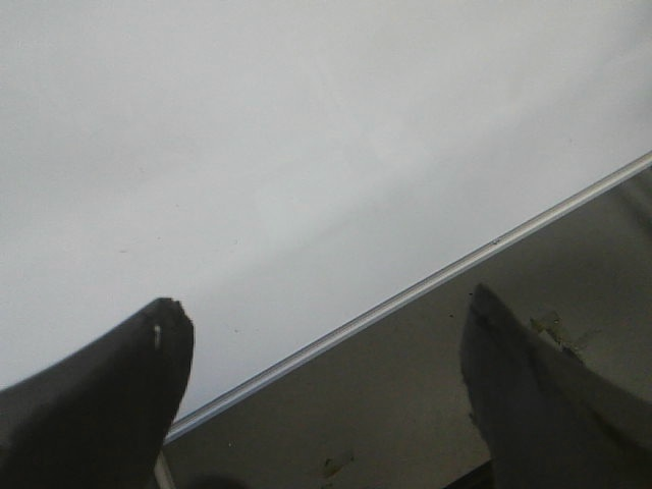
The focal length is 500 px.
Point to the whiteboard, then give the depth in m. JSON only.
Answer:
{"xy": [256, 132], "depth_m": 0.331}

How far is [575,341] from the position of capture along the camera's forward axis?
106.7cm

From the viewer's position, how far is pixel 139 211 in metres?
0.33

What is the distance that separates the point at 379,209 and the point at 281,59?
0.14m

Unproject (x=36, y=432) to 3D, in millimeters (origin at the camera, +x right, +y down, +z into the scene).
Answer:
(-38, 28, 66)

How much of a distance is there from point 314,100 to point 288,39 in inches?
1.70

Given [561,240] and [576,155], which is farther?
[561,240]

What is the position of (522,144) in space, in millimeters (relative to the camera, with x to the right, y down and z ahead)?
(164, -65, 421)

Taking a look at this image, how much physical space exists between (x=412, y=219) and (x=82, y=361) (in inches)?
13.98

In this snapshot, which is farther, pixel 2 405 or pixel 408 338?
pixel 408 338

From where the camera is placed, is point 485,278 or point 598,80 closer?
point 598,80

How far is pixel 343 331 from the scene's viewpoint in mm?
457

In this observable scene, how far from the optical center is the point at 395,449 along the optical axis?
3.365 feet

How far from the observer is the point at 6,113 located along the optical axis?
27.2 cm

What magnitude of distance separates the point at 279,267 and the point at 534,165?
239mm

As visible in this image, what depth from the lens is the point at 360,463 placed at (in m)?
1.02

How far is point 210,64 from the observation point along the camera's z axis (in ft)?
0.98

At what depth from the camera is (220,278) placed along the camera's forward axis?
1.246 feet
